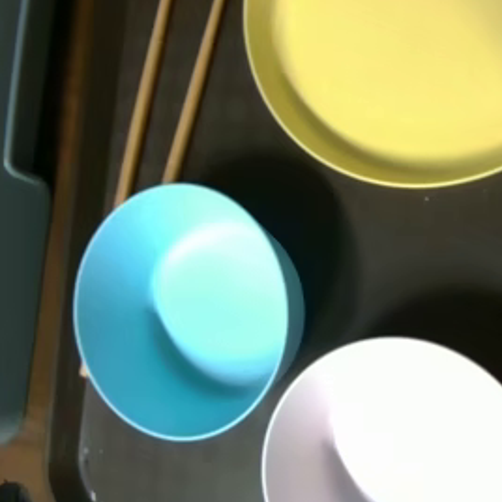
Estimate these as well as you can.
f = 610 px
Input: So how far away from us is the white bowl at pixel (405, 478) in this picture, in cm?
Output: 28.7 cm
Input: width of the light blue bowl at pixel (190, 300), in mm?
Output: 115 mm
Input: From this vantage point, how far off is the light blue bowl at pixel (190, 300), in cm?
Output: 33.2 cm
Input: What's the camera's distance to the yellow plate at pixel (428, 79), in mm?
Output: 282 mm
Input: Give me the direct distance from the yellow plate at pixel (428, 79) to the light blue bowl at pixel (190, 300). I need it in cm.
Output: 16.6 cm
